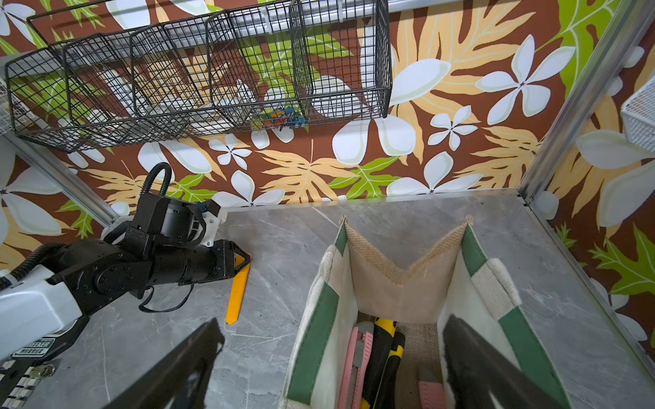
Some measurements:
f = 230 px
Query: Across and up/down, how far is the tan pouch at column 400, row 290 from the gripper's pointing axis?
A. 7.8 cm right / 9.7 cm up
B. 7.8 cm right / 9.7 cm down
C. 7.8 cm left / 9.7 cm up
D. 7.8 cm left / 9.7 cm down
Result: B.
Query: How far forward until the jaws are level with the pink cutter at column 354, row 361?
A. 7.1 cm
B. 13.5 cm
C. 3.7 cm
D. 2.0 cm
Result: B.
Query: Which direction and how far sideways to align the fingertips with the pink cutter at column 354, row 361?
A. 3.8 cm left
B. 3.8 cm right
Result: B.
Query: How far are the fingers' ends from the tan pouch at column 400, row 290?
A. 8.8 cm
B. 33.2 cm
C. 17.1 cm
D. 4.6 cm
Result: C.
